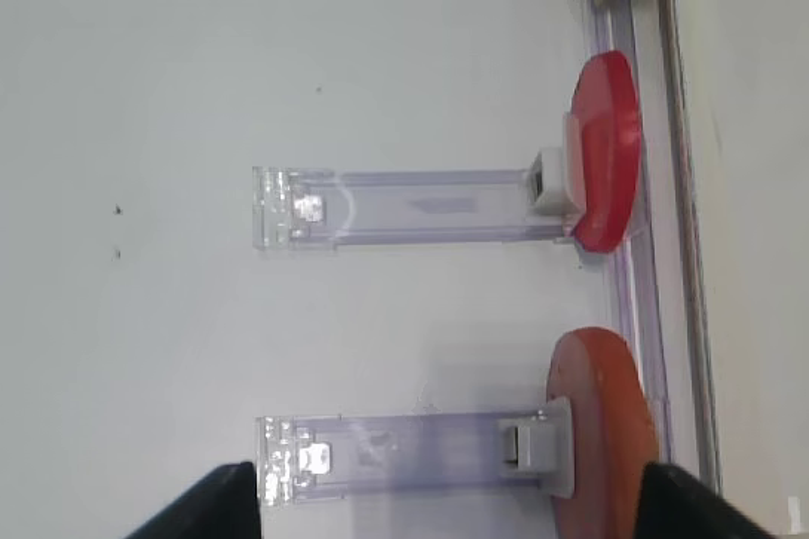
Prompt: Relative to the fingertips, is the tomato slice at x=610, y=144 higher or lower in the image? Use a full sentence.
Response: In the image, the tomato slice at x=610, y=144 appears higher than the fingertips.

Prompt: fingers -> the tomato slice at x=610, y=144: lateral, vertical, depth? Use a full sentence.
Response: The displacement from the fingertips to the tomato slice at x=610, y=144 in the end-effector frame is 2.6 inches to the right, 1.2 inches up and 7.3 inches forward.

